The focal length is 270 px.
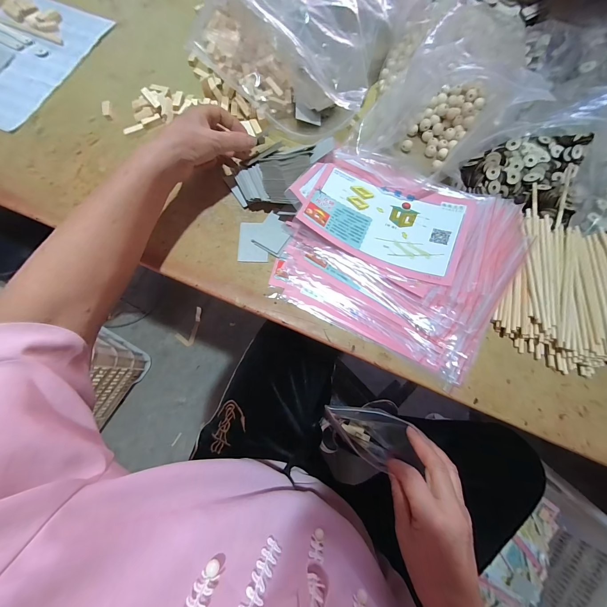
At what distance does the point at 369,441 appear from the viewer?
517 millimetres

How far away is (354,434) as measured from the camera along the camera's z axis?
51.8cm

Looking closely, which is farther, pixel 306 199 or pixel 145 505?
pixel 306 199

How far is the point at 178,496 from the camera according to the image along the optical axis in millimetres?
246

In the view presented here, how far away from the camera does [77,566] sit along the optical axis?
16.1 centimetres

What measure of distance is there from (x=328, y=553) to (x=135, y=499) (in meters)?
0.20

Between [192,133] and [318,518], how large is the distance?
1.526ft

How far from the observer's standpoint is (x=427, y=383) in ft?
1.08

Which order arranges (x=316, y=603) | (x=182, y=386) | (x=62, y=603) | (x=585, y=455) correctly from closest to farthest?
1. (x=62, y=603)
2. (x=316, y=603)
3. (x=585, y=455)
4. (x=182, y=386)

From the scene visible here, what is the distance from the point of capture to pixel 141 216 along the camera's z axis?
0.30 metres

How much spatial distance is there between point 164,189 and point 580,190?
0.55m

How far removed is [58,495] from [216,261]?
0.27 metres

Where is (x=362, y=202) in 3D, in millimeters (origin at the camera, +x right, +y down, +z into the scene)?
(84, -144, 388)

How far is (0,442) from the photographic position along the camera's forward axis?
170 millimetres

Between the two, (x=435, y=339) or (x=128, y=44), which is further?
(x=128, y=44)

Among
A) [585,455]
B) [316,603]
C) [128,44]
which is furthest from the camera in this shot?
[128,44]

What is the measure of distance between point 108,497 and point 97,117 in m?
0.53

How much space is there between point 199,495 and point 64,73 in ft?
2.27

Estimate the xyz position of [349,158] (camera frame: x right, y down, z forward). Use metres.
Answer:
(0.069, -0.214, 0.404)

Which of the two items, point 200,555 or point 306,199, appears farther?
point 306,199

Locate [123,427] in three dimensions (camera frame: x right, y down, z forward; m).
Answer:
(-0.642, 0.444, 0.977)

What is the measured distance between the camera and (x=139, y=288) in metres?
1.11

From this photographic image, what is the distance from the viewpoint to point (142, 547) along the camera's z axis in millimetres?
192
